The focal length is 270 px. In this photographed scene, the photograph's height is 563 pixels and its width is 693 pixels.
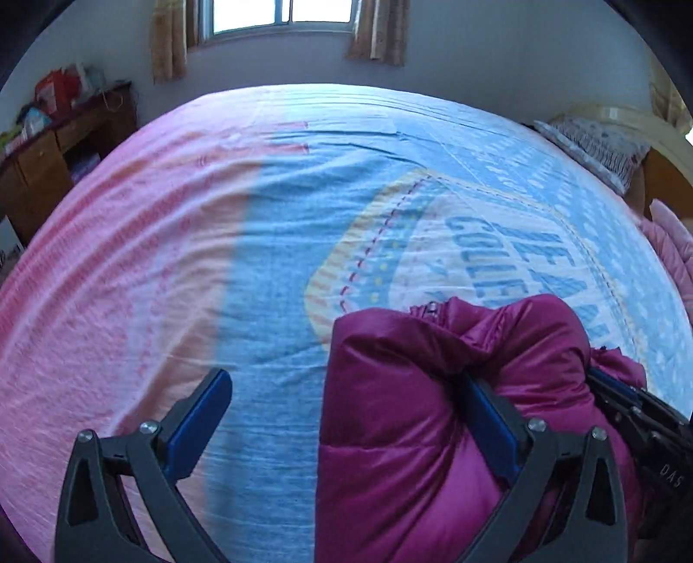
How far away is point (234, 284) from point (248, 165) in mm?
172

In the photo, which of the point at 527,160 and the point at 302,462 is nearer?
the point at 302,462

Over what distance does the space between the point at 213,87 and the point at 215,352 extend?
1878 mm

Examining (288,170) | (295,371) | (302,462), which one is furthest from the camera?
(288,170)

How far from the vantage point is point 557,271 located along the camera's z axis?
197mm

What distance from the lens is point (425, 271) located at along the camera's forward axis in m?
0.188

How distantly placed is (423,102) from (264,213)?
779 millimetres

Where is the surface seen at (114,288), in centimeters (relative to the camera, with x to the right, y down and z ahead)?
(-18.3, -0.8, 16.2)

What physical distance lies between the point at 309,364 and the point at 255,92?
0.892 meters

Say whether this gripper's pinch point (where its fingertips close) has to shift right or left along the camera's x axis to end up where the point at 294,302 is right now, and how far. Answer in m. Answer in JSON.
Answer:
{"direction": "left", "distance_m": 0.027}

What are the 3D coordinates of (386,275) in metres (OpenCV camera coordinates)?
(0.036, -0.016, 0.186)

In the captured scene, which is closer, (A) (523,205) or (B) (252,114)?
(A) (523,205)

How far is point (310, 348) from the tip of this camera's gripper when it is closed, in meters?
0.029

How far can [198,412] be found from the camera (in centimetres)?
7.7

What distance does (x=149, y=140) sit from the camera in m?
0.382

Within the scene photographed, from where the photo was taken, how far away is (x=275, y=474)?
0.372ft

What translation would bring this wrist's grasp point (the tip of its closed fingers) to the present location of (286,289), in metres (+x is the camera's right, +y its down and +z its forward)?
(-0.034, -0.040, 0.045)

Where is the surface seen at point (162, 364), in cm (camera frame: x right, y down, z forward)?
(-11.0, 4.2, 13.8)

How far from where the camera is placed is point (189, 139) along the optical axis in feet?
1.131

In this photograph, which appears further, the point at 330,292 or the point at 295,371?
the point at 330,292

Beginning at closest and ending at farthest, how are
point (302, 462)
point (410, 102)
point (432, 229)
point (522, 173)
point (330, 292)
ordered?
point (302, 462), point (330, 292), point (432, 229), point (522, 173), point (410, 102)

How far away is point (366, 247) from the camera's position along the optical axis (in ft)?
0.654

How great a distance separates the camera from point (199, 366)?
0.141 metres

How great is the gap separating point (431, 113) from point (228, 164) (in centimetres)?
57.7

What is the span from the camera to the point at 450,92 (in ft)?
4.334

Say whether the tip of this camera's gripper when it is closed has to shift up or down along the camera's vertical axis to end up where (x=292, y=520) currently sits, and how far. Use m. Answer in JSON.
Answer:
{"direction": "down", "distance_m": 0.078}

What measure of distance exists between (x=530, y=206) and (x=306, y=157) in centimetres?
30.2
